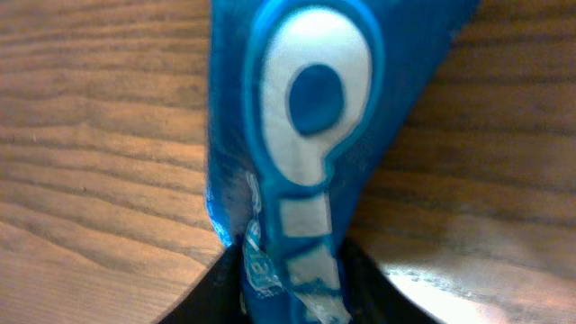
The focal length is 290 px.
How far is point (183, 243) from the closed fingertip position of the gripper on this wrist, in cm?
4.6

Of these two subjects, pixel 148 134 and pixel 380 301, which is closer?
pixel 380 301

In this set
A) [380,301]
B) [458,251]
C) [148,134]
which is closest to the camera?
[380,301]

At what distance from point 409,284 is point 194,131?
3.37 inches

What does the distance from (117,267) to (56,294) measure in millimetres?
57

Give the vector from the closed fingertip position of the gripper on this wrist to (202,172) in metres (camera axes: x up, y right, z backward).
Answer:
(0.031, -0.029, -0.008)

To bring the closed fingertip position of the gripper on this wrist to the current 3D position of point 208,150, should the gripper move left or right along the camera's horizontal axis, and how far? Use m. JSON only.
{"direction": "left", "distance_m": 0.025}

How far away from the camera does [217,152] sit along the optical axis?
0.09m

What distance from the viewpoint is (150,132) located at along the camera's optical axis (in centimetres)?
10.6

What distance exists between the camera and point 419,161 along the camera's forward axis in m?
0.08

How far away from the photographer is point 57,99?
0.12 meters

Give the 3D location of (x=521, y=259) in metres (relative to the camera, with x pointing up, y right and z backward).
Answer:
(-0.027, 0.065, -0.079)

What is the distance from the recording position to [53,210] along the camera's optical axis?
13.7 centimetres

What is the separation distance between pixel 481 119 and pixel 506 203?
0.079 ft

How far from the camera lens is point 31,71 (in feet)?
0.38

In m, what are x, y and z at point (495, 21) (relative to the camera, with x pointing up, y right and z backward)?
(0.032, 0.048, -0.066)

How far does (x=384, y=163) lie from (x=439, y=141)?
0.60 inches

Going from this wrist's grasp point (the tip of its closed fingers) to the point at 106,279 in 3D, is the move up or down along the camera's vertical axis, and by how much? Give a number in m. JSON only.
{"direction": "down", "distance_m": 0.022}

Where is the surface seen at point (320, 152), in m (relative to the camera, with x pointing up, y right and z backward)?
(0.002, 0.008, -0.068)

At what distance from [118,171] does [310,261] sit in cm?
8.8

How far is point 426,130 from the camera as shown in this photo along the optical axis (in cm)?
7.7

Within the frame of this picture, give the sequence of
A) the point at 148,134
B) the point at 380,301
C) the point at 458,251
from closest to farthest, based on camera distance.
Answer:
the point at 380,301 → the point at 458,251 → the point at 148,134

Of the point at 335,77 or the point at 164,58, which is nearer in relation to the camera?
the point at 335,77

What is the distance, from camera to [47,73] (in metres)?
0.11

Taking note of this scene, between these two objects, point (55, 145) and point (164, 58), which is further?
point (55, 145)

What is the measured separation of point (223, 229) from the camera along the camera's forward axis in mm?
95

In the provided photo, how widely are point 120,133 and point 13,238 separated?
10.6 cm
